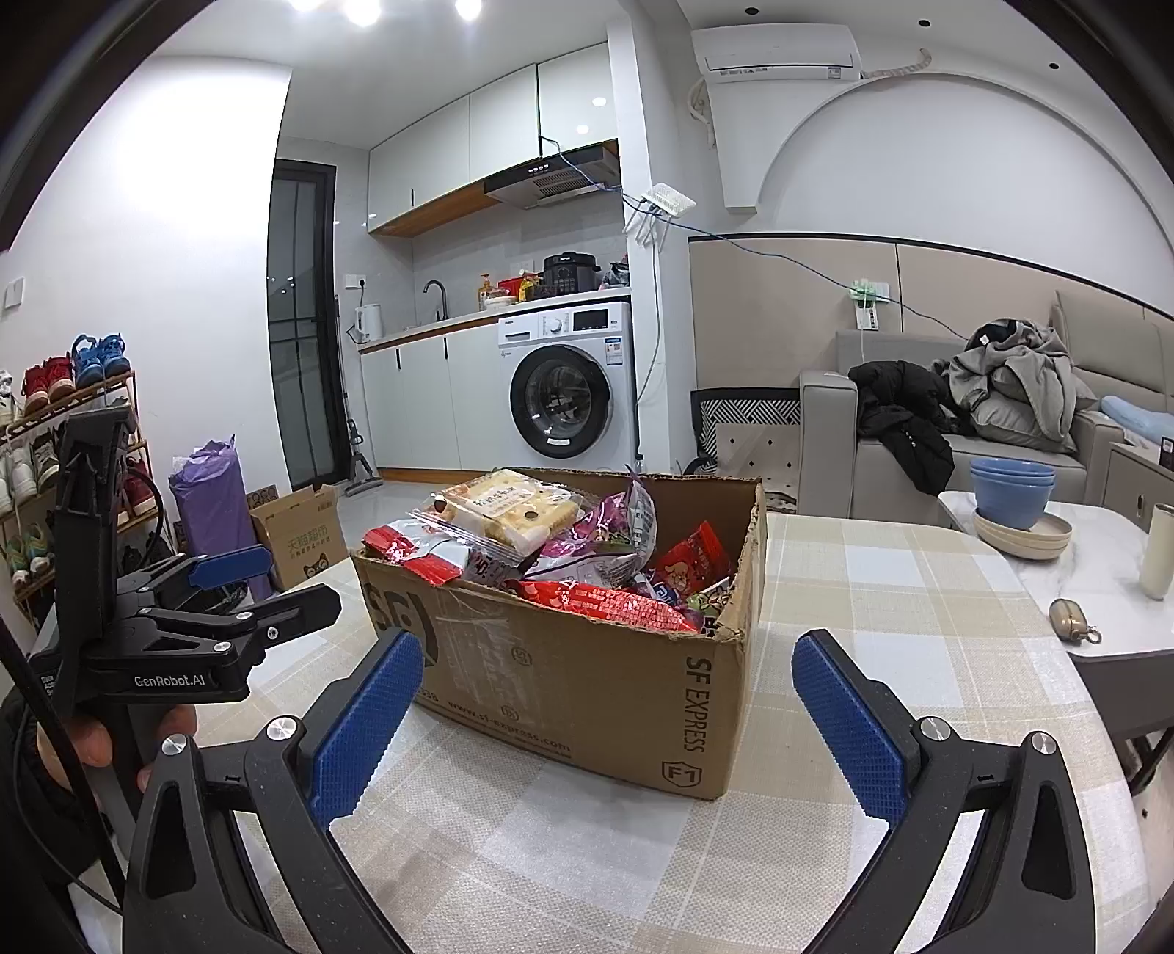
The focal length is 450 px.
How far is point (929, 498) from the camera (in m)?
1.26
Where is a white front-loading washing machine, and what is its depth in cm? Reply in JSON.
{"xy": [569, 369], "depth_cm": 198.1}
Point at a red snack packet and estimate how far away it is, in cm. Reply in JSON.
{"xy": [695, 564], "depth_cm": 26.1}
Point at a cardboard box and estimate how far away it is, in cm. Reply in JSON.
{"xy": [642, 707], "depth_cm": 16.5}
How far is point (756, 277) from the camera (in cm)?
192.6
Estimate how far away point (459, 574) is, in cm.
19.2
